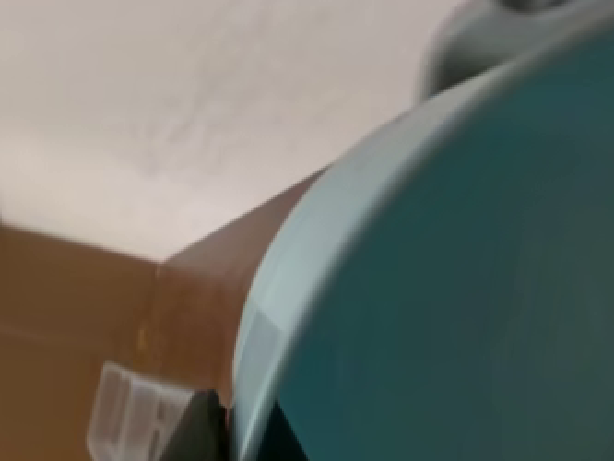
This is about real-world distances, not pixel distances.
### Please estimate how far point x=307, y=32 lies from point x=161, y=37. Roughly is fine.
10 cm

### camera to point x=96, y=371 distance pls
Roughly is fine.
122 cm

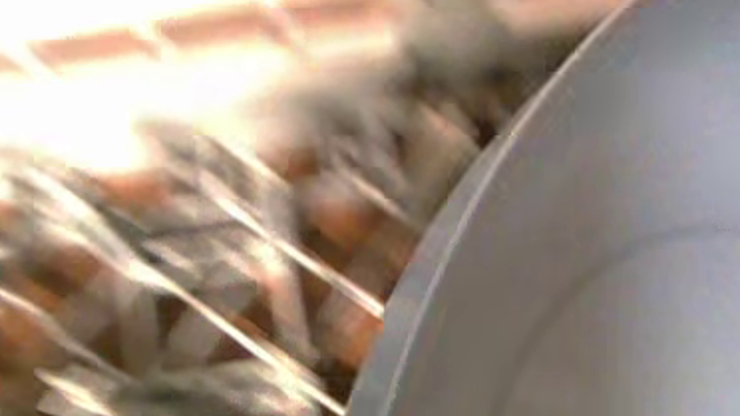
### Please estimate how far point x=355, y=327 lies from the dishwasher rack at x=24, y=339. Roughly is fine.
12 cm

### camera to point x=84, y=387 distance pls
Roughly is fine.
23 cm

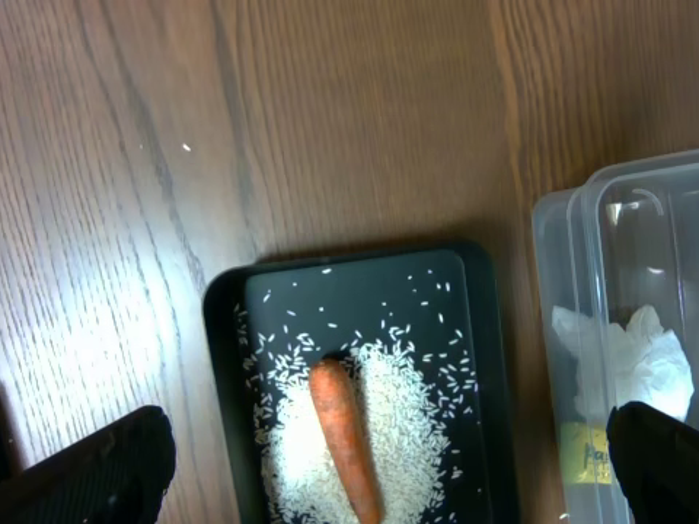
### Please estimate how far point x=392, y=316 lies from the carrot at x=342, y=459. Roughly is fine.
10 cm

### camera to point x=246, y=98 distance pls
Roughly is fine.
33 cm

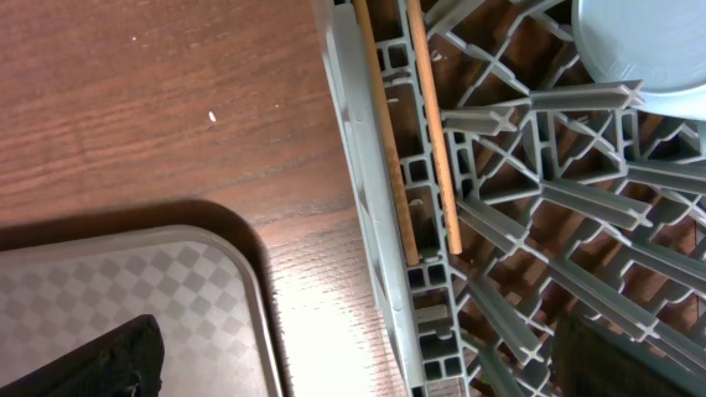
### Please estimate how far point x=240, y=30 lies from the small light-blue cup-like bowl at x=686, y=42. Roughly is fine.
22 cm

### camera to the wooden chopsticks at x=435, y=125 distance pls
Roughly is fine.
23 cm

